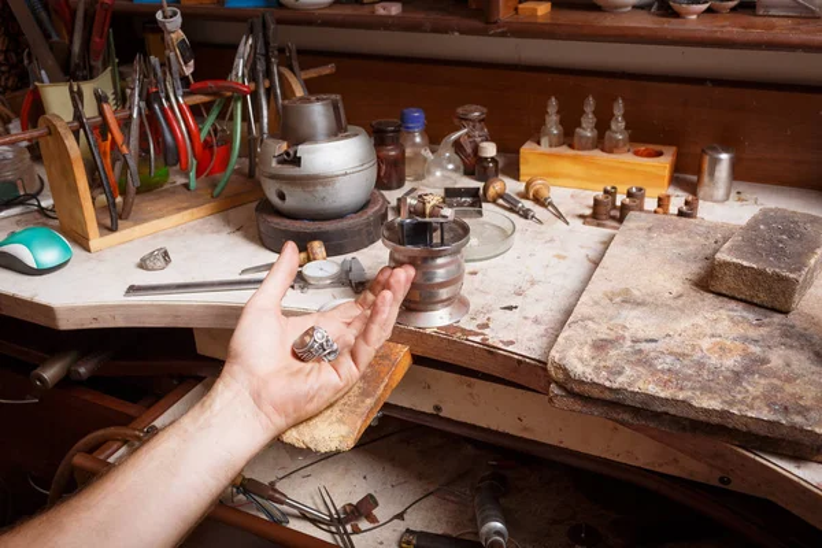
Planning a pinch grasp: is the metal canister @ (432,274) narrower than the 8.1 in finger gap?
Yes.
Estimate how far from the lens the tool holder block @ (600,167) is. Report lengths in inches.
47.0
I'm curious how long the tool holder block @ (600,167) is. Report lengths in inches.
6.4
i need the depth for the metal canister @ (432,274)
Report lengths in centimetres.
95.0
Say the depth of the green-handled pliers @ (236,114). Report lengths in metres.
1.162
